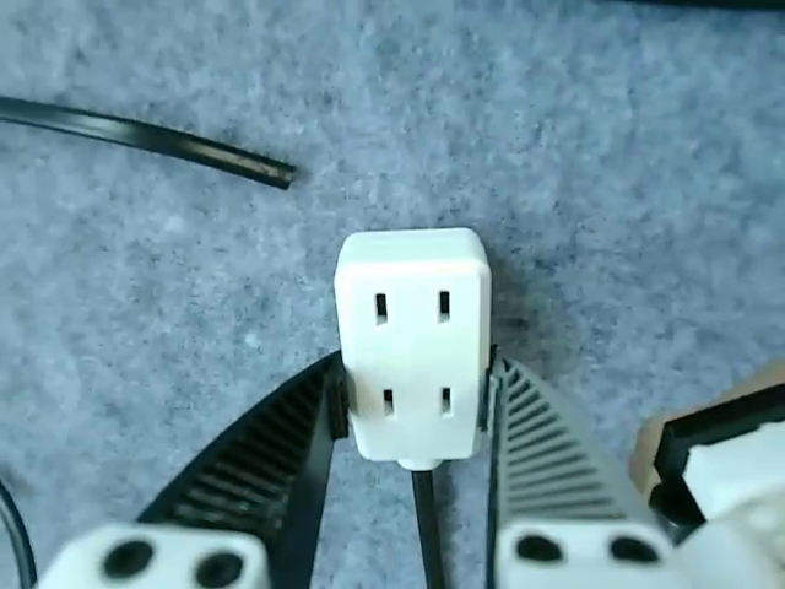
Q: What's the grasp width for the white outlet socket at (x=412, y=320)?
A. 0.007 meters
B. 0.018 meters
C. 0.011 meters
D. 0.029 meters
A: D
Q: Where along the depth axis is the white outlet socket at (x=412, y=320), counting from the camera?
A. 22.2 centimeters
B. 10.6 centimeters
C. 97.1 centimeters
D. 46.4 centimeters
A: B
